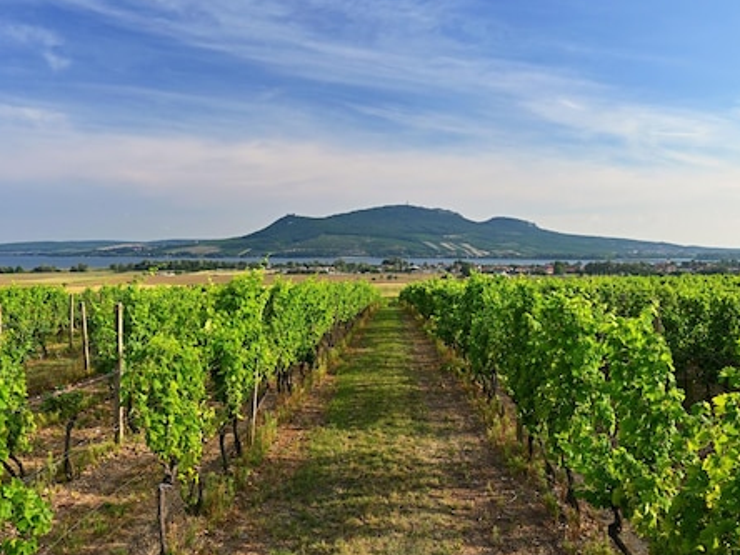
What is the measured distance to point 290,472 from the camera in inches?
387

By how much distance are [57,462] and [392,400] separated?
314 inches

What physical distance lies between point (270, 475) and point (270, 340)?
3890mm

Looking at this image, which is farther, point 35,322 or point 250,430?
point 35,322

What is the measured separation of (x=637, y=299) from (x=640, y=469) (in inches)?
689

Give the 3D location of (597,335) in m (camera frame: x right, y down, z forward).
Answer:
(3.33, 0.86, 8.87)

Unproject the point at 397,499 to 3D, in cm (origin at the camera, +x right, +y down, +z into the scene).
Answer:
(39, 321, 862)

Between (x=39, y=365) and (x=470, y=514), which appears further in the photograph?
(x=39, y=365)

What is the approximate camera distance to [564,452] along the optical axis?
7.35 metres

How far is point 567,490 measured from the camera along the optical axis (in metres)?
8.85

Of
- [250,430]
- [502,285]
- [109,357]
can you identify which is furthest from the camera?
[502,285]

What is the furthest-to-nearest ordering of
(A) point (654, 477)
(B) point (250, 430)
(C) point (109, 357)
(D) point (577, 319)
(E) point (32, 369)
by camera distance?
(E) point (32, 369) → (C) point (109, 357) → (B) point (250, 430) → (D) point (577, 319) → (A) point (654, 477)

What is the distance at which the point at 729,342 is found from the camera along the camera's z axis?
13712 millimetres

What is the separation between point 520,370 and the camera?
9206mm

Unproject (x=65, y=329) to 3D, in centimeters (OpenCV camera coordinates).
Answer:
(-1462, 251, 2868)

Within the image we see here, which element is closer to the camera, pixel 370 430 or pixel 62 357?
pixel 370 430

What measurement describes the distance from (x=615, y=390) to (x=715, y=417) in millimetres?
1041

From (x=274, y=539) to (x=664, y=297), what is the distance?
697 inches

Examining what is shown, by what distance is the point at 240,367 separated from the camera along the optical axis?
931 centimetres

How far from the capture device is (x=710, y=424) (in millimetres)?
5215

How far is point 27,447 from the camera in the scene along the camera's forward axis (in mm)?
7686

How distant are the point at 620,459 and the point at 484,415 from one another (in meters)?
7.51

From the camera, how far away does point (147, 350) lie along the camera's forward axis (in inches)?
295
